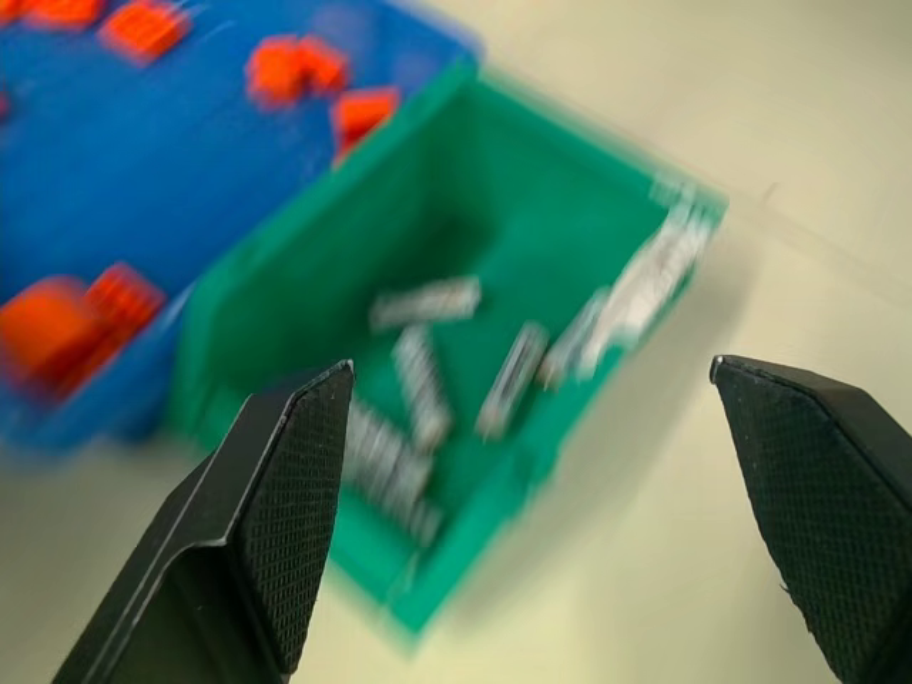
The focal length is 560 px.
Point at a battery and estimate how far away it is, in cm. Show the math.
Position in the image: (530, 345)
Edges: (483, 437), (541, 325)
Size in the image = sqrt((541 - 483)**2 + (437 - 325)**2) = 126 px
Physical size ~ 5.5 cm
Distance = focal length * physical size / size in the image = 560 * 5.5 / 126 = 24.4 cm
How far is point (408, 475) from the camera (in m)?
0.21
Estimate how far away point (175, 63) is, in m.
0.32
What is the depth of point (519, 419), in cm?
23.2
